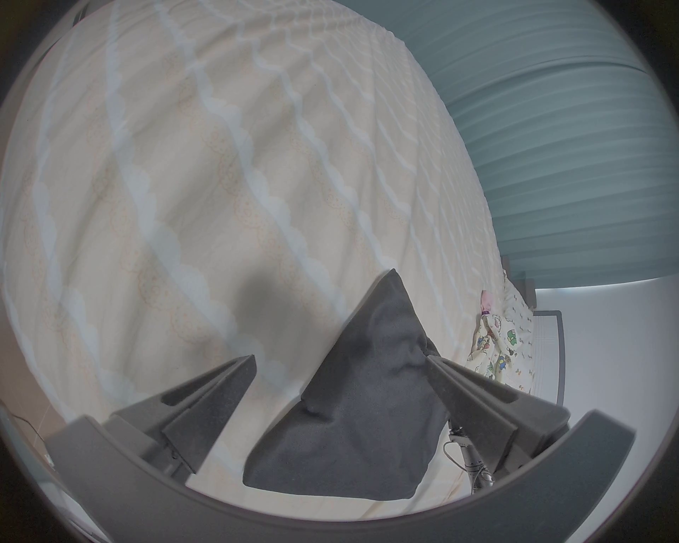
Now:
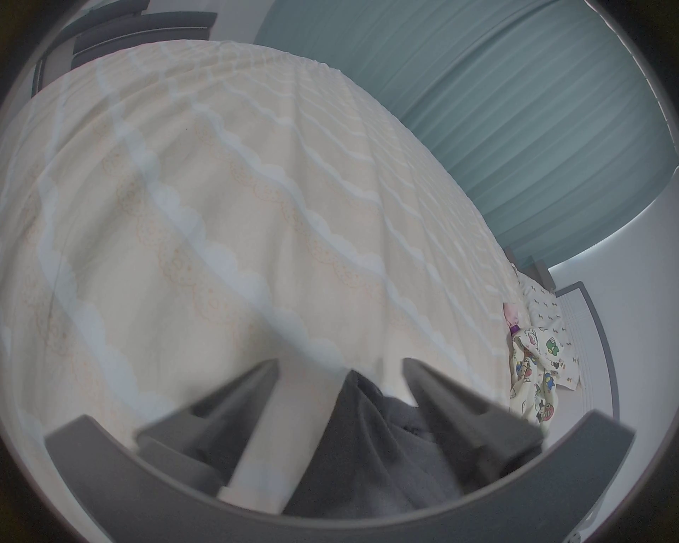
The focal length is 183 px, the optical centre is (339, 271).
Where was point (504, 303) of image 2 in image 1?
[483, 290]
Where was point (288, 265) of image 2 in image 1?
[366, 191]
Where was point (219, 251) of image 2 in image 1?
[337, 170]
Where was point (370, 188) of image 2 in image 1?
[412, 163]
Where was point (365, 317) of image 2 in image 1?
[396, 235]
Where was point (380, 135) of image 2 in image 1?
[426, 120]
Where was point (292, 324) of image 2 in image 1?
[365, 221]
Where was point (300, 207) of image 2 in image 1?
[374, 161]
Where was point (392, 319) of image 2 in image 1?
[408, 244]
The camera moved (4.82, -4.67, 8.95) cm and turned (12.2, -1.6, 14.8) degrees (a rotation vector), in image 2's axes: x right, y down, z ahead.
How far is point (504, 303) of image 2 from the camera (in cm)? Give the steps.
In image 1: (483, 290)
Lens distortion: too large to triangulate
Depth ≈ 39.4 cm
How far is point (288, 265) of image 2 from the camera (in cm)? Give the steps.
In image 1: (366, 191)
Lens distortion: small
Corrected for the turn = (366, 191) rotated by (-12.2, 1.6, -14.8) degrees = (354, 229)
Disparity in x = 354 - 288 = 66 px
Pixels from centre = 354 - 339 = 15 px
Depth = (focal length * move right - pixels from centre * move ahead) / disparity = (183 * 4.82 - 15 * 8.95) / 66 = (882.06 - 134.25) / 66 = 747.81 / 66 = 11.3 cm
